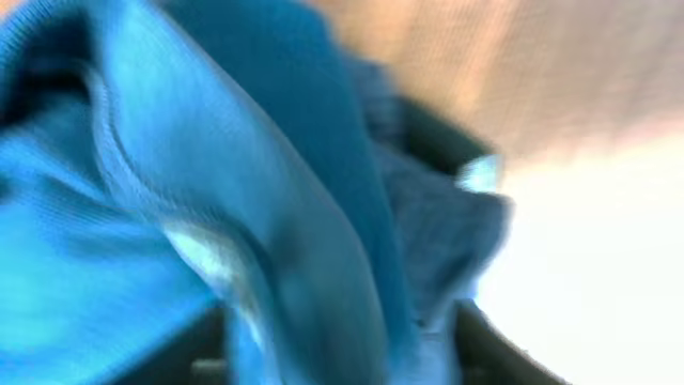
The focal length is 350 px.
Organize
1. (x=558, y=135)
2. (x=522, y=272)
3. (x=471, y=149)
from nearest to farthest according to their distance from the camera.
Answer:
(x=471, y=149) → (x=558, y=135) → (x=522, y=272)

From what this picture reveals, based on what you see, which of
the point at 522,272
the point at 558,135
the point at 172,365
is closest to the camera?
the point at 172,365

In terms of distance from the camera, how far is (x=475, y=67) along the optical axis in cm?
20.9

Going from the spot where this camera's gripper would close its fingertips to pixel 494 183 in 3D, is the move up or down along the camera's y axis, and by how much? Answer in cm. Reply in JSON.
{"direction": "up", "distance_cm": 4.0}

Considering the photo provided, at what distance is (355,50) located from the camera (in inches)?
8.66

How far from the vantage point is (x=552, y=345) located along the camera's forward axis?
23.7cm

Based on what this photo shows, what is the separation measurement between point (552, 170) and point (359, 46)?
14.3 centimetres

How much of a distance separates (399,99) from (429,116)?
1.9 centimetres

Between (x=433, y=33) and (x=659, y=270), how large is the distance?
20.3 centimetres

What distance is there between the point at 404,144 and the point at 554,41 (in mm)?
108

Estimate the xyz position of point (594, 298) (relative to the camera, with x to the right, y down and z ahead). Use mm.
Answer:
(165, 69, 225)

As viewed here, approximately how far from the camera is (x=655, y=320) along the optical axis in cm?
22.0

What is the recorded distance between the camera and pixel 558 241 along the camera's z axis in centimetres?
22.1

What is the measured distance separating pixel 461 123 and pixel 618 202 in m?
0.106

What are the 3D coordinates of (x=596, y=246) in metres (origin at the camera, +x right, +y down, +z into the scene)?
(0.161, 0.034, 0.217)

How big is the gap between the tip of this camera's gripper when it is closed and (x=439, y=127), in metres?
0.126

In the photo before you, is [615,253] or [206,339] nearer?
[206,339]

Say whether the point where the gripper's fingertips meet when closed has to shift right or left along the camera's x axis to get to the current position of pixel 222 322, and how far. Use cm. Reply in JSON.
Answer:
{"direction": "left", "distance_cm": 2.7}

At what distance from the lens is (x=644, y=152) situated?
0.201m

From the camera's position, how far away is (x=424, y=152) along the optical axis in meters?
0.185

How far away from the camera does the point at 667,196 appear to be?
0.204 meters

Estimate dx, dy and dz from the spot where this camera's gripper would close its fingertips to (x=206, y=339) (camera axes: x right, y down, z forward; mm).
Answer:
(-28, -3, -23)

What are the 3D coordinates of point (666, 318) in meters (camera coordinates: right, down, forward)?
(0.206, 0.079, 0.219)

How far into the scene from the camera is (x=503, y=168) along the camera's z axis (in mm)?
218

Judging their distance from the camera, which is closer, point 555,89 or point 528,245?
point 555,89

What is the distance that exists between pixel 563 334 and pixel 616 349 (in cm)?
3.4
